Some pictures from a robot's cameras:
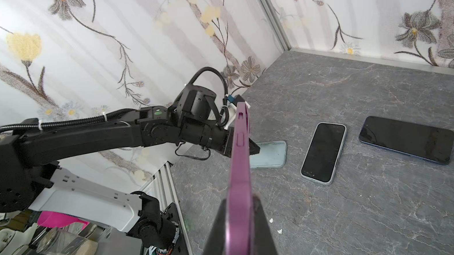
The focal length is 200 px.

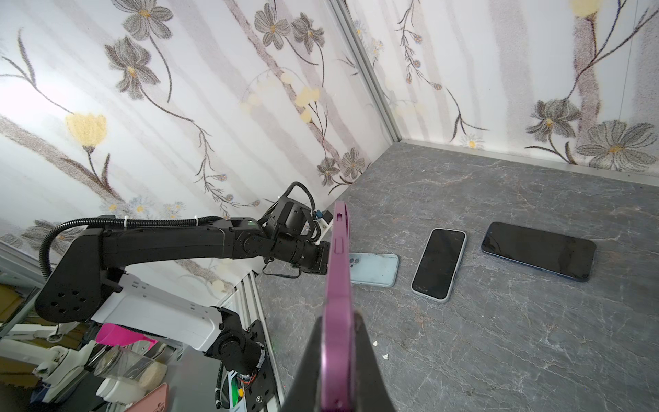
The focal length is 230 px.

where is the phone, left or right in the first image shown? right
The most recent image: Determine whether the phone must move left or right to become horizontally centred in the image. left
